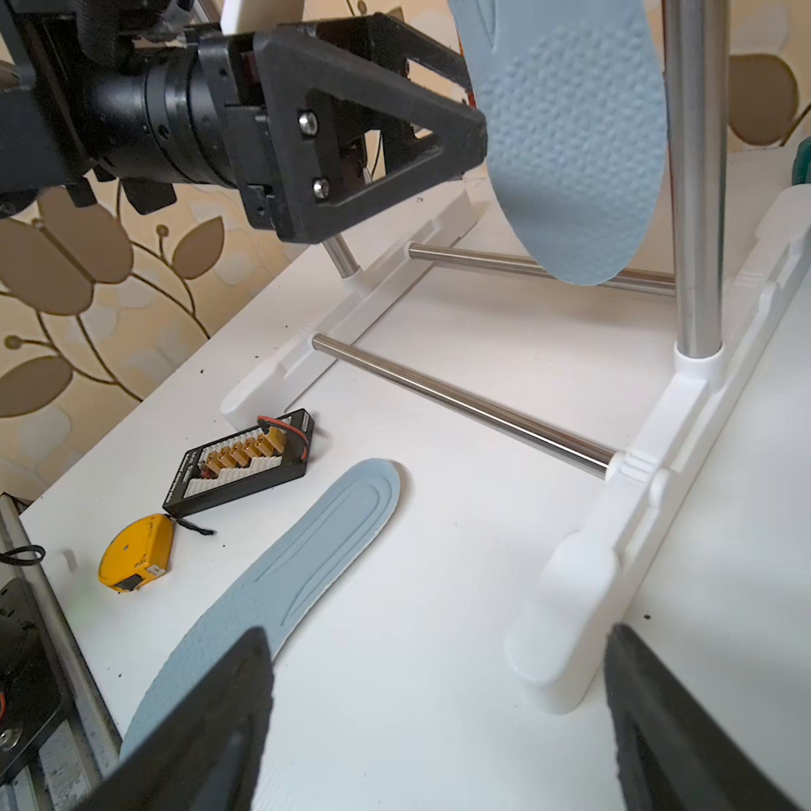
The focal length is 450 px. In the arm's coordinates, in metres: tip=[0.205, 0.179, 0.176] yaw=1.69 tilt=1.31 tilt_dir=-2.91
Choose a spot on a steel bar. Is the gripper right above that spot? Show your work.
Steel bar: pixel (573, 449)
Spot straight below the gripper: (577, 798)
Offset right in the picture ≈ 0.038 m
Offset up in the picture ≈ 0.172 m
Picture right, in the arm's axes = (cos(yaw), sin(yaw)) = (cos(1.69), sin(1.69)) = (-0.119, 0.993)
Picture up, in the arm's axes = (-sin(yaw), cos(yaw)) = (-0.993, -0.119)
Move = offset right × picture right + offset up × picture up = 0.038 × (-0.119, 0.993) + 0.172 × (-0.993, -0.119) = (-0.175, 0.017) m
Target = tip + move = (0.205, 0.179) + (-0.175, 0.017) = (0.030, 0.196) m
Distance to move = √((-0.175)² + 0.017²) = 0.176 m
Lined up (within 0.02 m)? 0.176 ≥ 0.02, so no
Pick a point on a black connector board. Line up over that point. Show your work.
Black connector board: pixel (213, 480)
Spot straight below the gripper: (577, 798)
Offset right in the picture ≈ -0.285 m
Offset up in the picture ≈ 0.228 m
Picture right, in the arm's axes = (cos(yaw), sin(yaw)) = (cos(1.69), sin(1.69)) = (-0.119, 0.993)
Picture up, in the arm's axes = (-sin(yaw), cos(yaw)) = (-0.993, -0.119)
Move = offset right × picture right + offset up × picture up = -0.285 × (-0.119, 0.993) + 0.228 × (-0.993, -0.119) = (-0.192, -0.310) m
Target = tip + move = (0.205, 0.179) + (-0.192, -0.310) = (0.013, -0.131) m
Distance to move = √((-0.192)² + (-0.310)²) = 0.365 m
Lined up before moving (within 0.02 m)? 0.365 ≥ 0.02, so no
